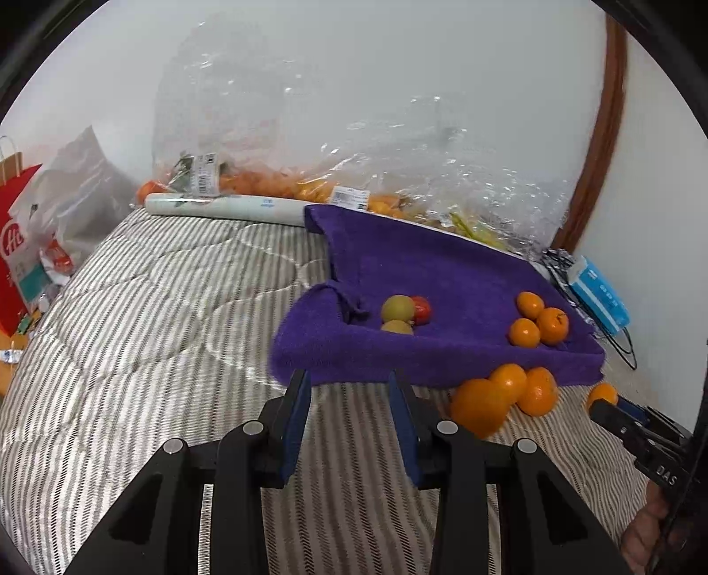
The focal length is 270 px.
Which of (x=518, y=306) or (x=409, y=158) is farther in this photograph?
(x=409, y=158)

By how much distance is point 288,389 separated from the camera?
10.2 centimetres

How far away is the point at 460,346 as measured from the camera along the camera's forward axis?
171 mm

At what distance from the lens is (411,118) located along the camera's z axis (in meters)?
0.359

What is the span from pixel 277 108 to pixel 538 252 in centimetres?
42.8

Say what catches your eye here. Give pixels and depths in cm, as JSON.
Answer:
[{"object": "purple towel", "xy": [443, 266], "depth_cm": 33.1}]

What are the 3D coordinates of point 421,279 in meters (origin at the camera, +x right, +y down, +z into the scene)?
(0.078, -0.031, 0.291)

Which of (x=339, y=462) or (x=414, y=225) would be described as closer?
(x=339, y=462)

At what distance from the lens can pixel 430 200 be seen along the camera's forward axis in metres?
0.395

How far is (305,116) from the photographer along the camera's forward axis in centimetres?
35.0

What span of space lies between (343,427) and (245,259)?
186 mm

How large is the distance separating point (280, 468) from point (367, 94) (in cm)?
47.6

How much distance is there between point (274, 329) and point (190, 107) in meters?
0.234

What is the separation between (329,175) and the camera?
37.7 centimetres

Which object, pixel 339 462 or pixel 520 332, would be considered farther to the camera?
pixel 520 332

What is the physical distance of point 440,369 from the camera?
0.175 metres

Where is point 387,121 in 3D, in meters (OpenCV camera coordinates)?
(0.060, -0.294, 0.354)

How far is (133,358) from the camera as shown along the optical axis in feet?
0.451
